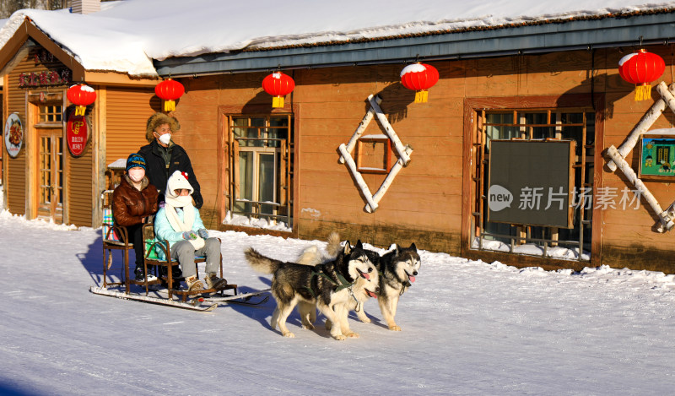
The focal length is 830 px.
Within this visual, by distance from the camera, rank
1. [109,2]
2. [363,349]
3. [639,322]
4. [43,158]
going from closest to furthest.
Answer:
[363,349] → [639,322] → [43,158] → [109,2]

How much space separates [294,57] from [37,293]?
676cm

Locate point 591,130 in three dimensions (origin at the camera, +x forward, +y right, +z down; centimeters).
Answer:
(1192, 364, -97)

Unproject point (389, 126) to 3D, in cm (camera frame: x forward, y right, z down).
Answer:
(1395, 87, -120)

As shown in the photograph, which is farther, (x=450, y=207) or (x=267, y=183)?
(x=267, y=183)

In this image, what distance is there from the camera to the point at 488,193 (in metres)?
12.9

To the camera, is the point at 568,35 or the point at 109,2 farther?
the point at 109,2

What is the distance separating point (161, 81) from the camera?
1780 cm

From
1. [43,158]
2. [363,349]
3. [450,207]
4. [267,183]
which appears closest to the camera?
[363,349]

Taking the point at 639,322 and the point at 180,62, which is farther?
the point at 180,62

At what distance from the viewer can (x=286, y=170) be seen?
635 inches

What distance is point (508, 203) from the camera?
12.7 meters

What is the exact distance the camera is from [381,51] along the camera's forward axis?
13.6m

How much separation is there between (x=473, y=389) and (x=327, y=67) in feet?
30.8

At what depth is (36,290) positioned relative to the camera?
10312 mm

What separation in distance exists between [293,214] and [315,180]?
2.99ft

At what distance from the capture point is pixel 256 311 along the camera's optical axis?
9156mm

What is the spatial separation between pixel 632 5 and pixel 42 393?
28.2 feet

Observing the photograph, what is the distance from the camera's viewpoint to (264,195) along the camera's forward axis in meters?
16.7

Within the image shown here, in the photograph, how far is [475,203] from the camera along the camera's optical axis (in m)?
13.2

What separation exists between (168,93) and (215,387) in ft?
39.3

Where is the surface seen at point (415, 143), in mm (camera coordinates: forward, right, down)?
(13750, 1287, -890)

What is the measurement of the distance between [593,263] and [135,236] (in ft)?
20.8
